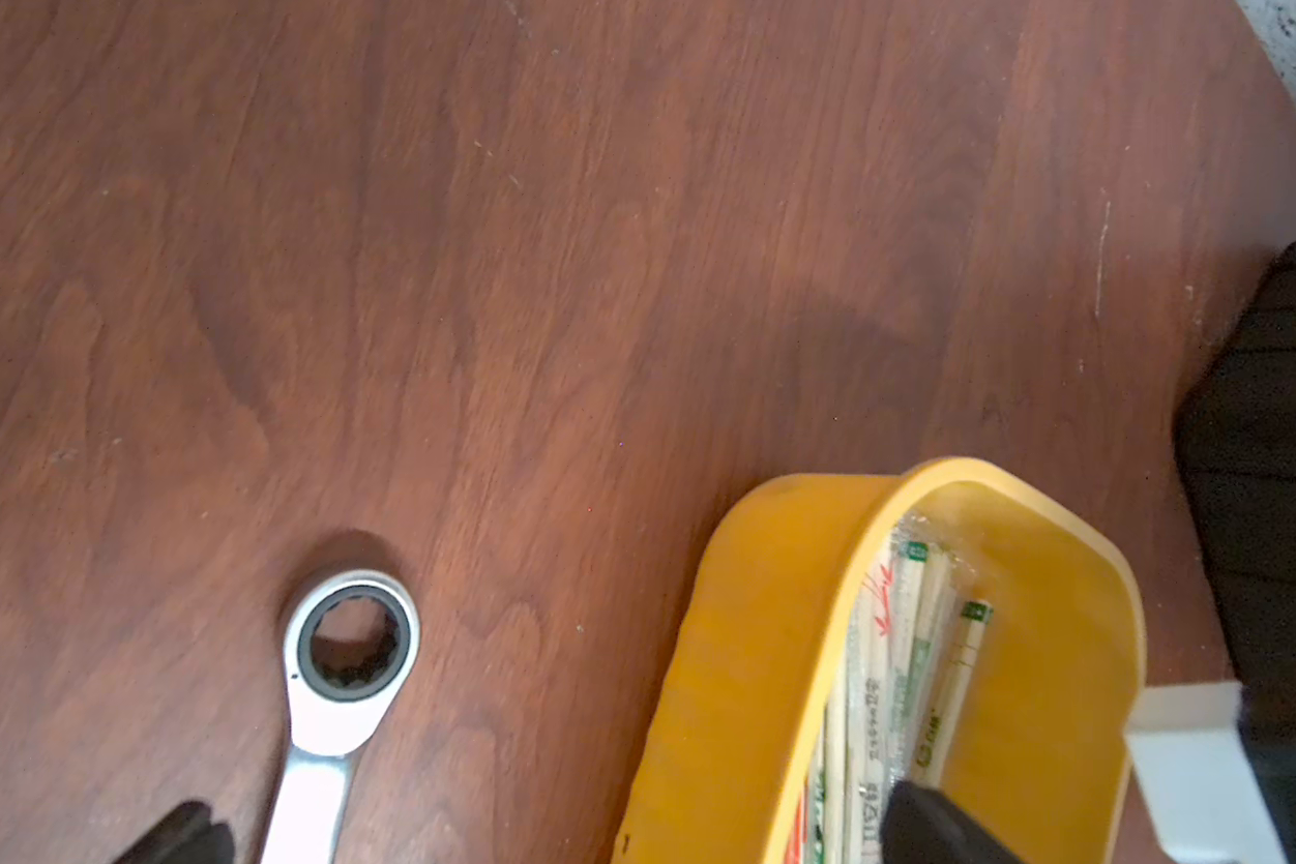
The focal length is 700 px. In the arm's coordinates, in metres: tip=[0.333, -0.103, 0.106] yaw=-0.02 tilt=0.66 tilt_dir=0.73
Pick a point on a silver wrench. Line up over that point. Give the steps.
Silver wrench: pixel (342, 703)
Going straight down, the gripper lands at: (401, 626)
Error right in the image ≈ -0.014 m
Error up in the image ≈ -0.014 m
Image right, in the arm's axes = (cos(yaw), sin(yaw)) = (cos(-0.02), sin(-0.02)) = (1.000, -0.020)
Image up, in the arm's axes = (-sin(yaw), cos(yaw)) = (0.020, 1.000)
Move = error right × image right + error up × image up = -0.014 × (1.000, -0.020) + (-0.014) × (0.020, 1.000) = (-0.014, -0.014) m
Target = tip + move = (0.333, -0.103) + (-0.014, -0.014) = (0.319, -0.117) m
Length of the move = √((-0.014)² + (-0.014)²) = 0.01980 m
Already lined up (within 0.02 m)? 0.01980 < 0.02, so yes
